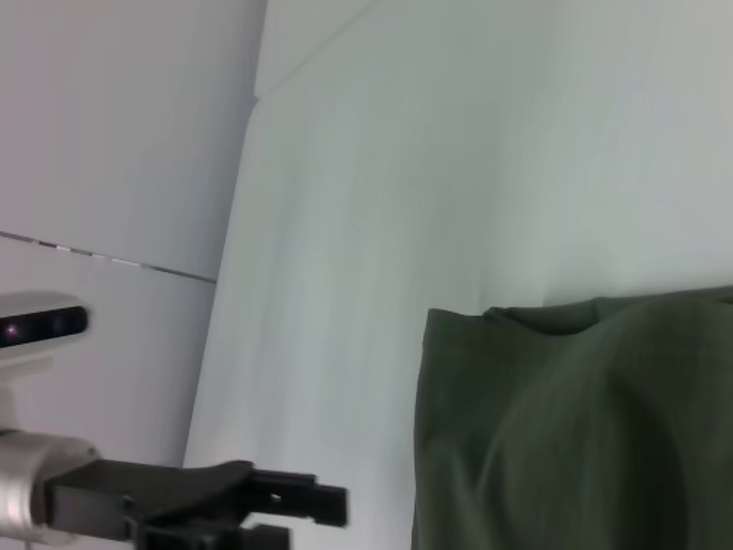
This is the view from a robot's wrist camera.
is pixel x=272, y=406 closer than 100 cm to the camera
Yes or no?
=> Yes
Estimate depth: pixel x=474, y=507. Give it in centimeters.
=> 40 cm
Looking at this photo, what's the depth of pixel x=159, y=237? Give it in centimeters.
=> 105 cm
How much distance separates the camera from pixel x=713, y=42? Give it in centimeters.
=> 37 cm
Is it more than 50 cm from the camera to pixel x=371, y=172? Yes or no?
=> Yes
